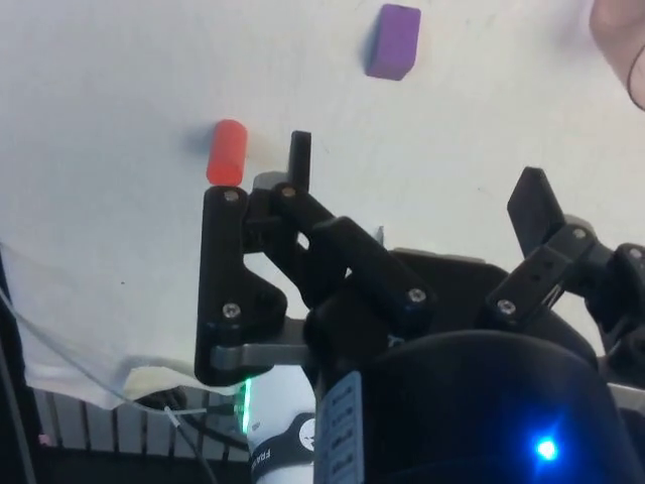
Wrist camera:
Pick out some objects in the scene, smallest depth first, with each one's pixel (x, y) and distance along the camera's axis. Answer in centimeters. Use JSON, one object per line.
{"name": "purple block", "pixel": [396, 39], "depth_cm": 45.0}
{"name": "red cylinder", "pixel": [227, 158], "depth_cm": 47.4}

